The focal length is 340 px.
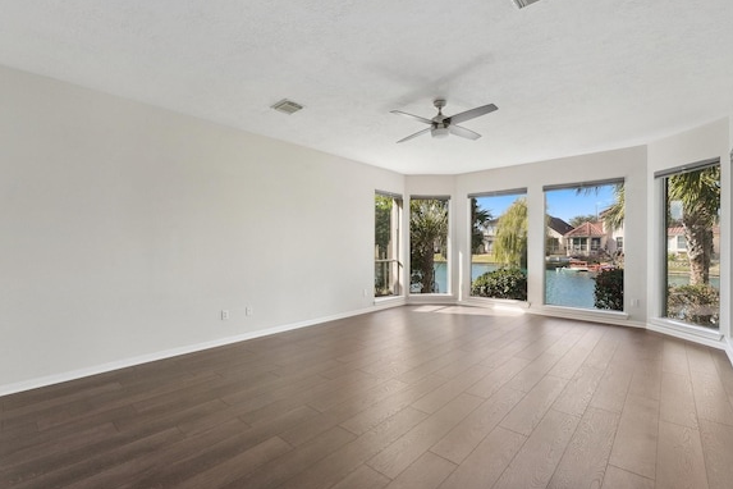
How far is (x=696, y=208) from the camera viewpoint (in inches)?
169

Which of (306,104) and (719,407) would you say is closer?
(719,407)

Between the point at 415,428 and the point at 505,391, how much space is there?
1.02 metres

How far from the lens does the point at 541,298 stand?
597 centimetres

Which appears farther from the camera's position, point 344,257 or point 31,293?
point 344,257

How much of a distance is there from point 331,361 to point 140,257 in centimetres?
234

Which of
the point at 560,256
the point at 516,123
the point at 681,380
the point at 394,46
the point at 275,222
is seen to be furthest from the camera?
the point at 560,256

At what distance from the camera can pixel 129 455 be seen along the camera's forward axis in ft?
6.89

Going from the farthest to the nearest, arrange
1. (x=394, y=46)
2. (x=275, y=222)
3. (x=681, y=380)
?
(x=275, y=222) → (x=681, y=380) → (x=394, y=46)

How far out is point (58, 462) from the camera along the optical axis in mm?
2054

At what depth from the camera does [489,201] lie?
22.4 ft

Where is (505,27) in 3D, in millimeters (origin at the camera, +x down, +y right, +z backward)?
(-1507, 974, -2305)

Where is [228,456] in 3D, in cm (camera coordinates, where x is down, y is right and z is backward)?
(128, -83, -205)

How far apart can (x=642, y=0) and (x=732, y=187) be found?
298 cm

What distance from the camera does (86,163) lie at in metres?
3.36

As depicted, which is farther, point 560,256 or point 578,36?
point 560,256

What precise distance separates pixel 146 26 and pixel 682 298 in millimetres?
6664

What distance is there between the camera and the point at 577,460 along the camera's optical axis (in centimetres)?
193

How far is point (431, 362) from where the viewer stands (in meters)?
3.57

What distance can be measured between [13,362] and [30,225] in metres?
1.19

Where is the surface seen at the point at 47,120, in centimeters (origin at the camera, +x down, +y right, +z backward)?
(-113, -291, -318)

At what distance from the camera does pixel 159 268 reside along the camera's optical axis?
381cm

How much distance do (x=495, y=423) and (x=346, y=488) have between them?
1.19 meters
